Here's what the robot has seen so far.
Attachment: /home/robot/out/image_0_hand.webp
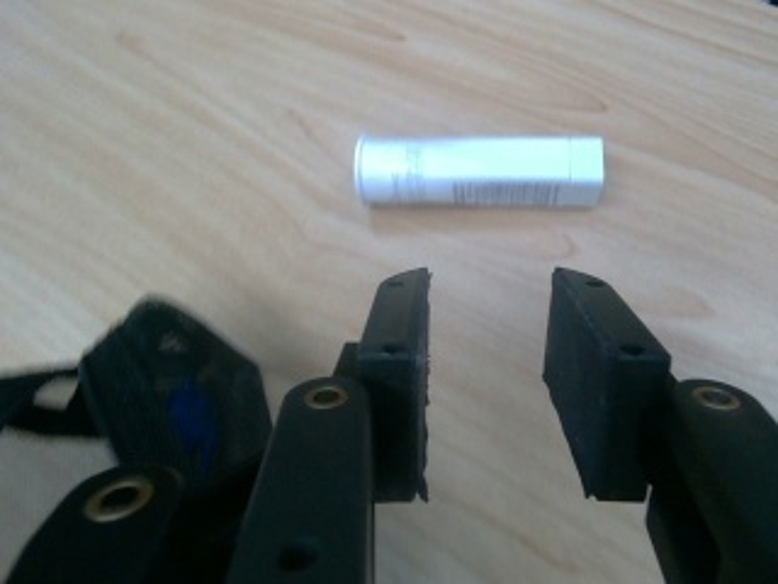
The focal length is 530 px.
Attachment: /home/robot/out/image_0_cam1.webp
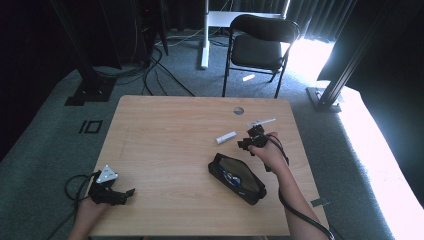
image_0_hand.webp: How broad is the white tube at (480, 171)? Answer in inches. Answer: 1.0 inches
